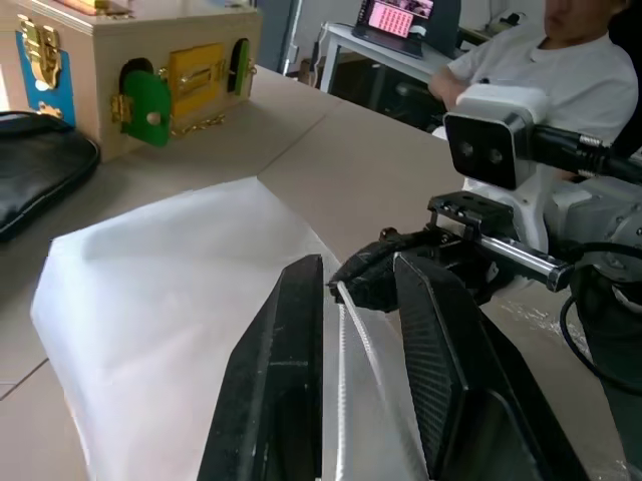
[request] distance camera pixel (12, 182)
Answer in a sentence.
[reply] From where the picture was taken, pixel (12, 182) is about 30.6 centimeters away.
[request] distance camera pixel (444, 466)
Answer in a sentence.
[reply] From where the picture was taken, pixel (444, 466) is about 6.4 centimeters away.
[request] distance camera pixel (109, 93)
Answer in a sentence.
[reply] From where the picture was taken, pixel (109, 93) is about 36.9 centimeters away.
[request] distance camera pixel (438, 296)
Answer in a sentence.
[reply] From where the picture was taken, pixel (438, 296) is about 7.3 centimeters away.
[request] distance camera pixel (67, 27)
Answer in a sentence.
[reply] From where the picture was taken, pixel (67, 27) is about 33.0 centimeters away.
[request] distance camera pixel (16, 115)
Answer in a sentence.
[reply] From where the picture was taken, pixel (16, 115) is about 36.1 centimeters away.
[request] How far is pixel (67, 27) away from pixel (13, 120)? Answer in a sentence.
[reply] The estimated distance from pixel (13, 120) to pixel (67, 27) is 9.7 centimeters.
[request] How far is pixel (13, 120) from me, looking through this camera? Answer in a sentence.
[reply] As far as I can tell, pixel (13, 120) is 34.8 centimeters from the camera.
